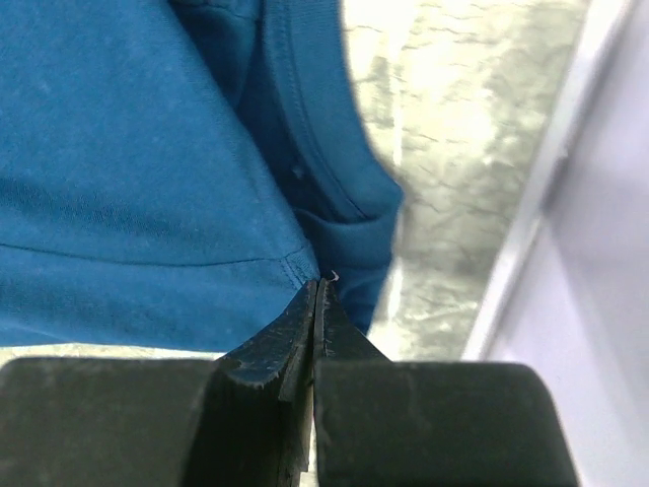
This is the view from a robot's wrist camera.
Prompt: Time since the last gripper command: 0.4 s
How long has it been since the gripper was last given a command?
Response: 0.4 seconds

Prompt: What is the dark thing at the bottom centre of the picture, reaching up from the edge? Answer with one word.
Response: Gripper

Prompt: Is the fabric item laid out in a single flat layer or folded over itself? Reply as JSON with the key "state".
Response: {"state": "folded"}

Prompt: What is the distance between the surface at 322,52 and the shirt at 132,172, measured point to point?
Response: Around 85 mm.

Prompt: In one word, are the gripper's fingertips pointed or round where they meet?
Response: Pointed

